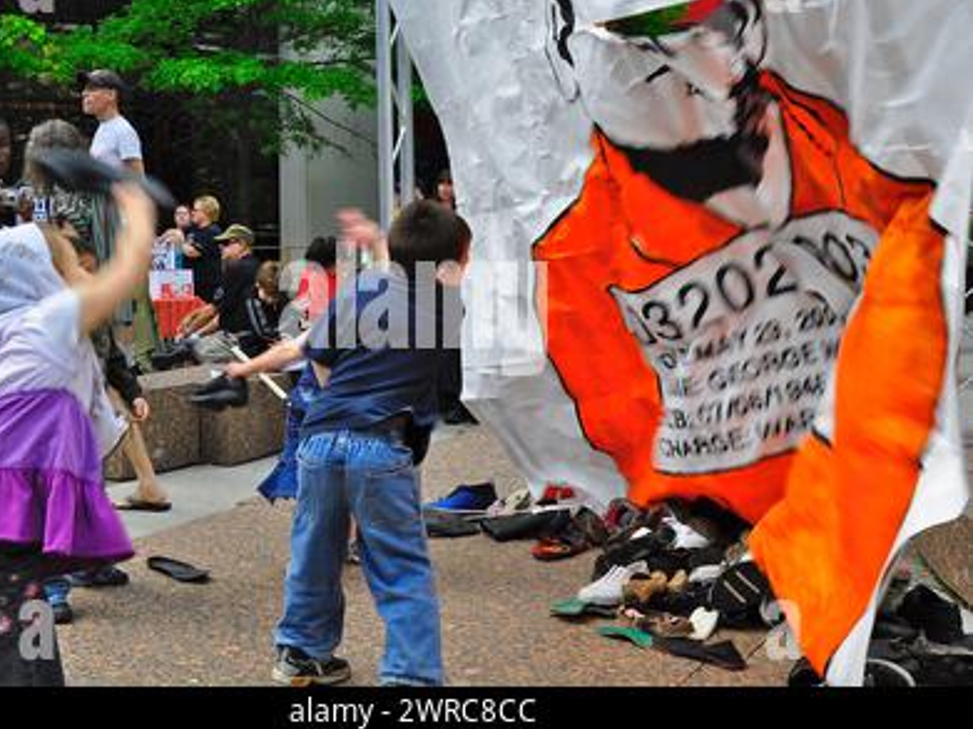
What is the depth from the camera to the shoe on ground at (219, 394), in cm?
383.4
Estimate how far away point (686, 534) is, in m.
5.174
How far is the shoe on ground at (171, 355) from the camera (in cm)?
998.4
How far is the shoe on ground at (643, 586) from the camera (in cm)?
480.9
